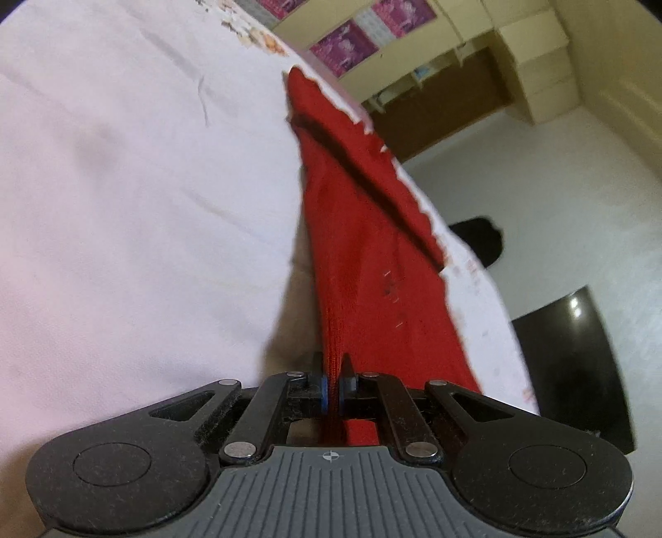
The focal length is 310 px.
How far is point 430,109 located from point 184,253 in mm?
3674

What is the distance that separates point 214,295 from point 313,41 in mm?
2757

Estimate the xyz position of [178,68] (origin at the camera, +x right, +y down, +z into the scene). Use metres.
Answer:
(-0.122, -0.174, 0.177)

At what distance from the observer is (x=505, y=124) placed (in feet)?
9.401

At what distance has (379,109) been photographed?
2.841m

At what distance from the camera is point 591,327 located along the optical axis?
59.01 inches

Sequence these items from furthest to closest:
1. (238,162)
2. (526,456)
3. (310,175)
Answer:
(310,175) → (238,162) → (526,456)

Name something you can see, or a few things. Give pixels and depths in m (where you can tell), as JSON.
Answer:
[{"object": "pale floral bedspread", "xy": [124, 207], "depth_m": 0.115}, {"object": "dark bag", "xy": [480, 240], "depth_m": 2.557}, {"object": "red knitted sweater", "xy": [364, 248]}, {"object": "black glossy panel", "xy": [571, 364], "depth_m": 1.530}]

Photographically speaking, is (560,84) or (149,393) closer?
(149,393)

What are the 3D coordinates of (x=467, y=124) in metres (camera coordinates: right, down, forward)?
(1.634, -1.988, 3.121)

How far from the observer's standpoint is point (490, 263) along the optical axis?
8.219 feet

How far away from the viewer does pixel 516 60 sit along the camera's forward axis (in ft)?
6.342

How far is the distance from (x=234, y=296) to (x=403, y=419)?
108 mm

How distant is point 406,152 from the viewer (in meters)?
3.503

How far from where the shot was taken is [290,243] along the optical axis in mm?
215

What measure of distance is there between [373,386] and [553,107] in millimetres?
3923

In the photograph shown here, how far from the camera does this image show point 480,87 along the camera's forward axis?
2.671m

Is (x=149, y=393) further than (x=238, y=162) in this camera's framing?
No
